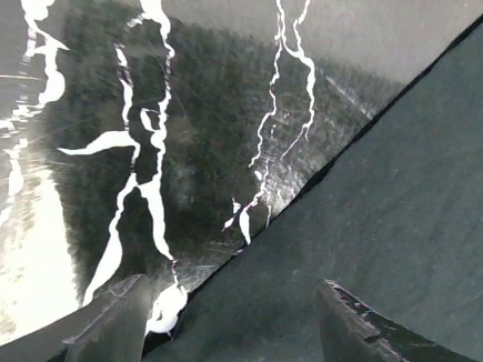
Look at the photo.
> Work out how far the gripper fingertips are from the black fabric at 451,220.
Looks like 95 mm.
